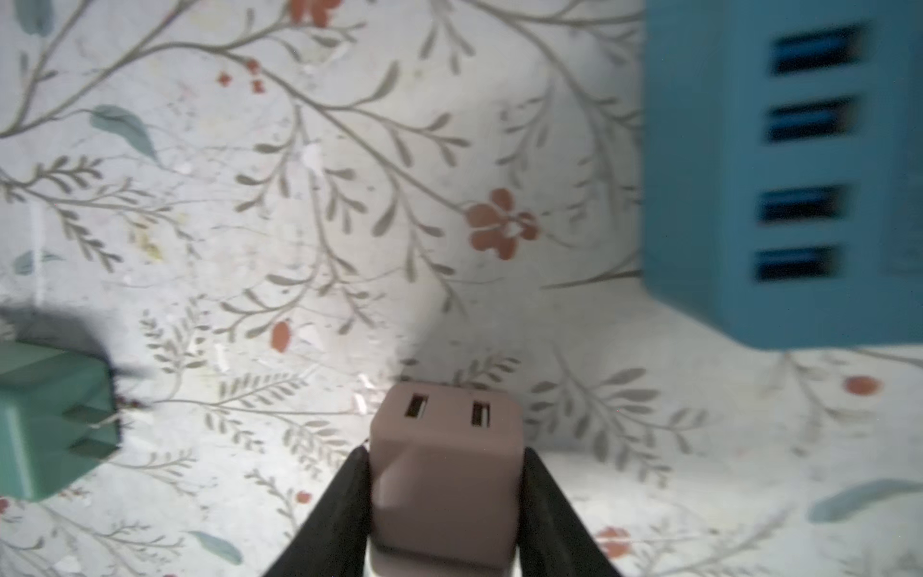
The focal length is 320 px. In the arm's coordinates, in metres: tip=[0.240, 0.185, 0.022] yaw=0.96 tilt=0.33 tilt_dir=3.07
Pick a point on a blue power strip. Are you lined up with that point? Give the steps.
Blue power strip: pixel (783, 87)
Spot straight below the gripper: (440, 465)
Gap right in the image ≈ 0.059 m
Gap up in the image ≈ 0.085 m
Image right, in the arm's axes = (cos(yaw), sin(yaw)) = (cos(0.96), sin(0.96)) = (0.574, 0.819)
Image up, in the arm's axes = (-sin(yaw), cos(yaw)) = (-0.819, 0.574)
Move = gap right · image right + gap up · image up = 0.059 · (0.574, 0.819) + 0.085 · (-0.819, 0.574) = (-0.036, 0.097) m
Target = tip + move = (0.240, 0.185) + (-0.036, 0.097) = (0.204, 0.282) m
Distance to move = √((-0.036)² + 0.097²) = 0.103 m
Lined up (within 0.02 m)? 0.103 ≥ 0.02, so no
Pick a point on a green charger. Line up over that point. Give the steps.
Green charger: pixel (62, 421)
Spot straight below the gripper: (440, 465)
Gap right in the image ≈ -0.130 m
Gap up in the image ≈ 0.003 m
Image right, in the arm's axes = (cos(yaw), sin(yaw)) = (cos(0.96), sin(0.96)) = (0.574, 0.819)
Image up, in the arm's axes = (-sin(yaw), cos(yaw)) = (-0.819, 0.574)
Move = gap right · image right + gap up · image up = -0.130 · (0.574, 0.819) + 0.003 · (-0.819, 0.574) = (-0.077, -0.105) m
Target = tip + move = (0.240, 0.185) + (-0.077, -0.105) = (0.163, 0.080) m
Distance to move = √((-0.077)² + (-0.105)²) = 0.130 m
Lined up already (within 0.02 m)? 0.130 ≥ 0.02, so no
